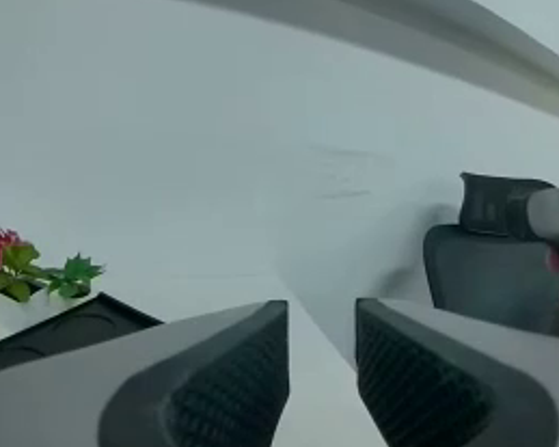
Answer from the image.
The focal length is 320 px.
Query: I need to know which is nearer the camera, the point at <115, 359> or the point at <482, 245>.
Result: point at <115, 359>
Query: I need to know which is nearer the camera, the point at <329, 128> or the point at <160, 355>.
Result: point at <160, 355>
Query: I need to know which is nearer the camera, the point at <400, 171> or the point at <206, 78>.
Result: point at <206, 78>
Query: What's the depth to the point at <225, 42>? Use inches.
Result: 22.8
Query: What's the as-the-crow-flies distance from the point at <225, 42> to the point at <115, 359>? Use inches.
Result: 25.1
